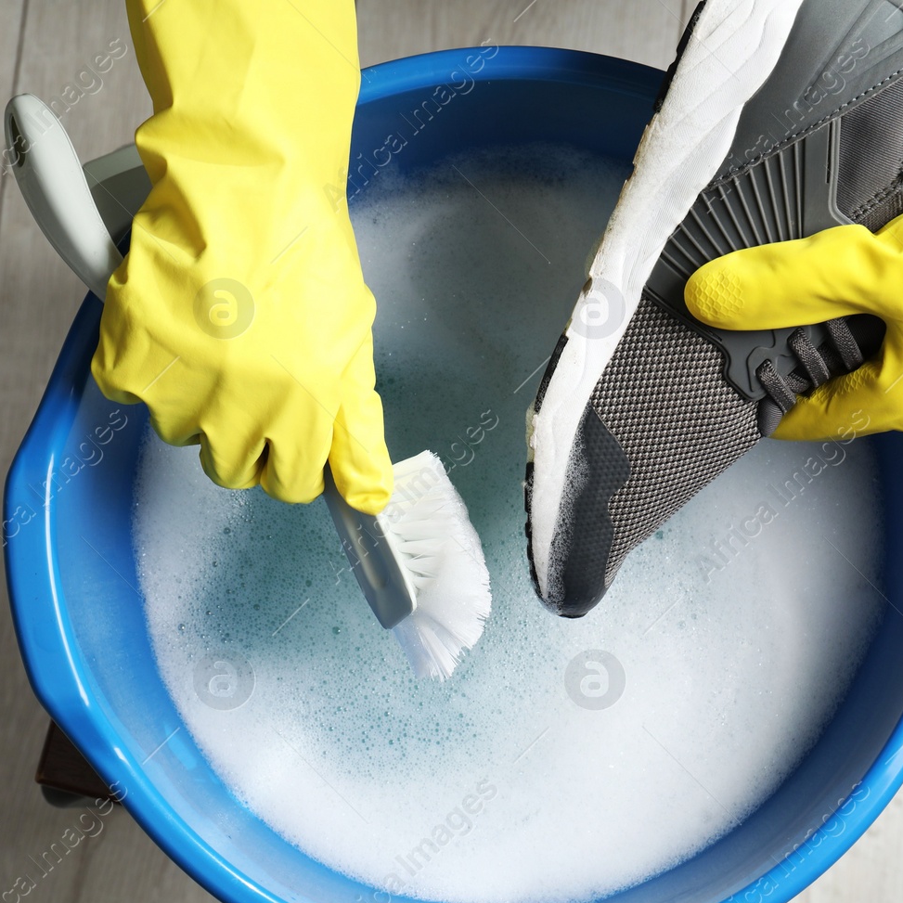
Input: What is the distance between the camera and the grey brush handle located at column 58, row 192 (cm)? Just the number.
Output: 44.7
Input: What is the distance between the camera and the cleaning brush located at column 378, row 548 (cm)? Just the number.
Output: 49.3
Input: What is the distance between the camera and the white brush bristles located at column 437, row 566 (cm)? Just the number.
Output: 51.1
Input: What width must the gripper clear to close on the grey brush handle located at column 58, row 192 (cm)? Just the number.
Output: 2.0
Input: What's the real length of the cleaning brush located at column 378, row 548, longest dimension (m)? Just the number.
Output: 0.258
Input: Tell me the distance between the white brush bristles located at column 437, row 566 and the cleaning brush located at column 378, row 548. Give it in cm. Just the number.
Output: 2.9
